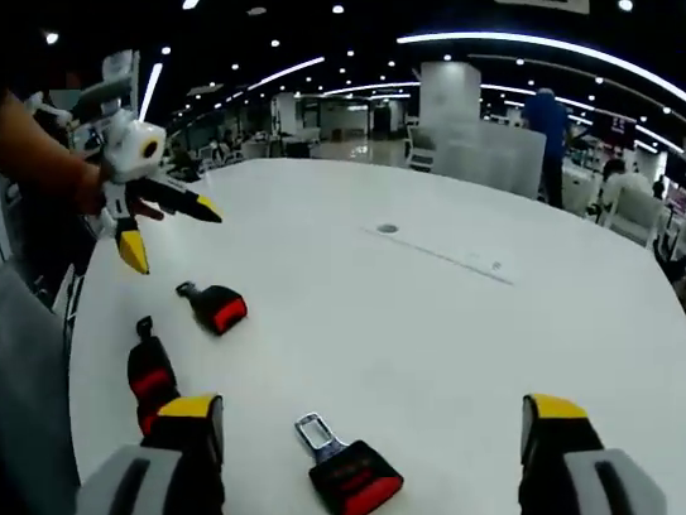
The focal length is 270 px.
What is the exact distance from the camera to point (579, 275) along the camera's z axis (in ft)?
1.121

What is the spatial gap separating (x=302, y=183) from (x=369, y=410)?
818 millimetres

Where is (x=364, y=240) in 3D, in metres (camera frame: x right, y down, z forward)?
(0.038, -0.030, 0.471)

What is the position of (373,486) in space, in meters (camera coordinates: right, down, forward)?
(0.015, 0.135, 0.115)

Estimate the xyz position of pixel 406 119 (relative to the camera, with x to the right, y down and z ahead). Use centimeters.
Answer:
(139.0, -323.9, 548.9)

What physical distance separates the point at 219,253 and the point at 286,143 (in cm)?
569.3

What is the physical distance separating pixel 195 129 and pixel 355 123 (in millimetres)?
4188

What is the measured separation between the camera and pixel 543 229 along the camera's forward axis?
0.527 metres

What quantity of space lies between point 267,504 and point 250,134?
22.972ft

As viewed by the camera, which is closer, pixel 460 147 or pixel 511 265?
pixel 511 265

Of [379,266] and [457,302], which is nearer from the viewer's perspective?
[457,302]

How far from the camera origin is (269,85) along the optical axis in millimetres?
5791

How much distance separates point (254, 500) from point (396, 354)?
0.611ft

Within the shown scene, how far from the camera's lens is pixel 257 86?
18.728 ft

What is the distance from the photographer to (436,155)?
3.327ft

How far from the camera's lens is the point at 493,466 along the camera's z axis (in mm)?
130

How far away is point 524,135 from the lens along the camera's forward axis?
75.1 centimetres

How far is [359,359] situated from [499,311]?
7.38 inches

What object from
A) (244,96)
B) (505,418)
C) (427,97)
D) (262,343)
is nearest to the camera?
(505,418)

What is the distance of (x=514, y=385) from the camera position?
7.53 inches

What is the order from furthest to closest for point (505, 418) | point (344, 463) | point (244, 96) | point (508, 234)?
point (244, 96) → point (508, 234) → point (505, 418) → point (344, 463)

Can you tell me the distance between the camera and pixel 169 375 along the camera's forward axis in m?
0.198

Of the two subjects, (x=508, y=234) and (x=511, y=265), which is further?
(x=508, y=234)
